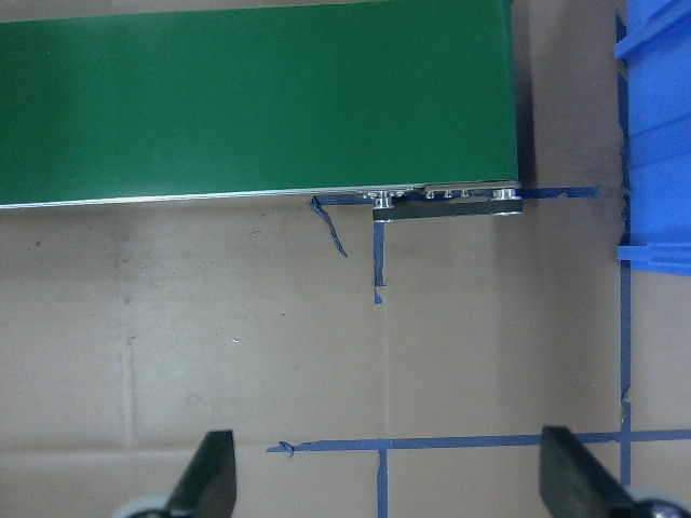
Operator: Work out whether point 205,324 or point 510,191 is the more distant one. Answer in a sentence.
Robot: Comparing point 205,324 with point 510,191, the object at greater depth is point 205,324.
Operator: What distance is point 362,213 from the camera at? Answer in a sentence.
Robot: Point 362,213 lies at roughly 484 millimeters from the camera.
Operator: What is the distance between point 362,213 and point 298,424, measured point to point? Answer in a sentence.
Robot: A string stretched from point 362,213 to point 298,424 would measure 216 millimeters.
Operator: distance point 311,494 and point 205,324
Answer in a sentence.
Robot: The straight-line distance between point 311,494 and point 205,324 is 197 millimeters.
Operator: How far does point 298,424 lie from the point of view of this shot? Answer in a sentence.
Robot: Point 298,424 is at a depth of 491 millimeters.
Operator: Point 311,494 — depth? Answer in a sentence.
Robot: The distance from the camera to point 311,494 is 494 millimeters.
